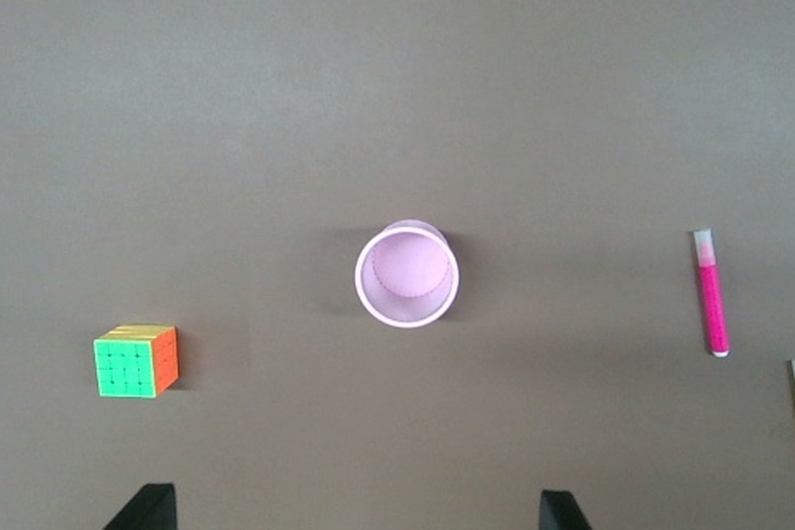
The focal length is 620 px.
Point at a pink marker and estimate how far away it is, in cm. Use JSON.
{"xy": [703, 237], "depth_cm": 60.3}
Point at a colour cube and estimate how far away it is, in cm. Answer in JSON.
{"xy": [135, 356], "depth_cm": 61.3}
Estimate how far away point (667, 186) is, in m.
0.60
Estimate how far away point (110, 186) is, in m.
0.64
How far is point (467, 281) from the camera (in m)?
0.63
